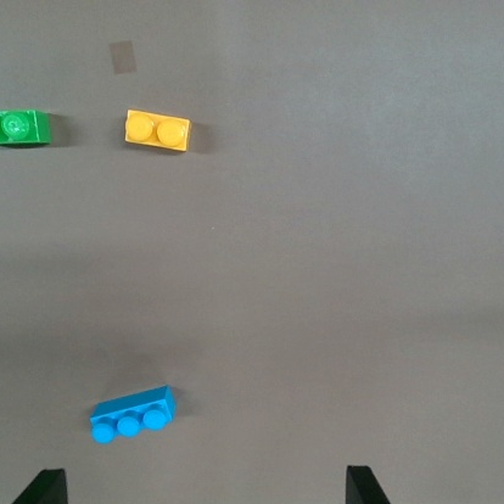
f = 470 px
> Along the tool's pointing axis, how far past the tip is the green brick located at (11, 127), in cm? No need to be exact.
31 cm
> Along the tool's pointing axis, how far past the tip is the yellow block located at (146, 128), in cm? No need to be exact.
33 cm
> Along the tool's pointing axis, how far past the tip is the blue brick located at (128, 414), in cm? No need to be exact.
38 cm
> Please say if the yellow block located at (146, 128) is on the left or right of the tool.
Left
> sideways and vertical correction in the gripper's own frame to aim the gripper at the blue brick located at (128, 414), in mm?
Left: 121 mm, down: 110 mm
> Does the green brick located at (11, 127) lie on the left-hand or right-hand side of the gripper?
Left
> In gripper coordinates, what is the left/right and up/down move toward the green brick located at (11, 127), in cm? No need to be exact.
Left: 21 cm, up: 20 cm
